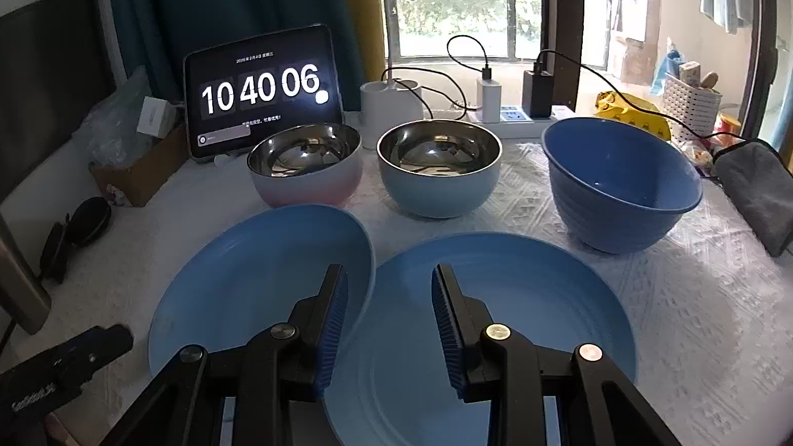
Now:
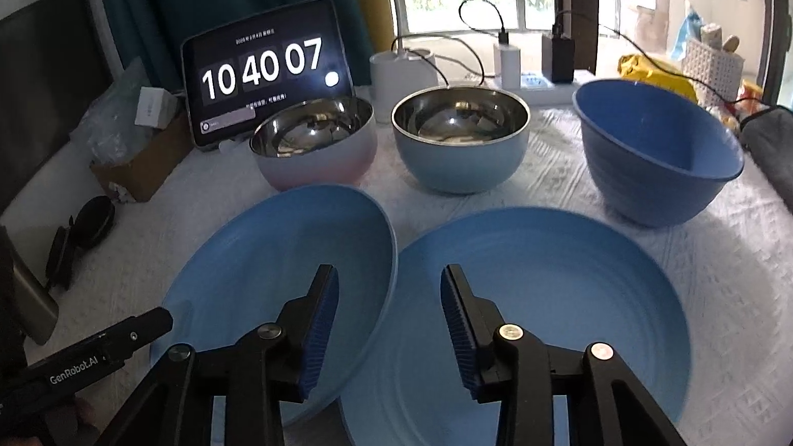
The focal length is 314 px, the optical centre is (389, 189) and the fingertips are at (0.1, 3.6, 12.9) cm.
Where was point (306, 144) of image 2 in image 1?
[298, 165]
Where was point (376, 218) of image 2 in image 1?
[358, 236]
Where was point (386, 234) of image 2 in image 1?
[366, 251]
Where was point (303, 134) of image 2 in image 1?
[295, 156]
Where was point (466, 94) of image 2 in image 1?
[446, 128]
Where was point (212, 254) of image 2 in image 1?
[207, 261]
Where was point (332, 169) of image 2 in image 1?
[321, 190]
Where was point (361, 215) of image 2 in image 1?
[344, 233]
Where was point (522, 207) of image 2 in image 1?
[491, 233]
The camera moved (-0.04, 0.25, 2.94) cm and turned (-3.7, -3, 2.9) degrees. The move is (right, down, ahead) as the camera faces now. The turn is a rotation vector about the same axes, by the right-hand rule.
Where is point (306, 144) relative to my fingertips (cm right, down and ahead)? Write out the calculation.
Same point in image 1: (298, 165)
Lens distortion: small
Without the rotation = (298, 165) rotated by (3.7, 3, -2.9) degrees = (313, 149)
Shift in x = 313 - 306 = 7 px, too small to triangulate
Estimated depth ≈ 30.2 cm
Right of the camera ≈ -8.2 cm
Down from the camera ≈ -4.4 cm
Offset = (right, down, depth) - fingertips = (-8.2, -4.4, 30.2) - (0.1, 3.6, 12.9) = (-8.3, -8.0, 17.3) cm
Between the fingers? no
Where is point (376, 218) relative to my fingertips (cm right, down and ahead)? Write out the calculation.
Same point in image 1: (358, 236)
Lens distortion: small
Without the rotation = (358, 236) rotated by (3.7, 3, -2.9) degrees = (377, 216)
Shift in y = 216 - 218 = -2 px, too small to triangulate
Estimated depth ≈ 18.9 cm
Right of the camera = (x - centre x) · depth / focal length = (376 - 389) · 18.9 / 314 = -0.8 cm
Down from the camera = (y - centre y) · depth / focal length = (218 - 189) · 18.9 / 314 = 1.7 cm
Offset = (right, down, depth) - fingertips = (-0.8, 1.7, 18.9) - (0.1, 3.6, 12.9) = (-0.9, -1.9, 6.0) cm
Between the fingers? no
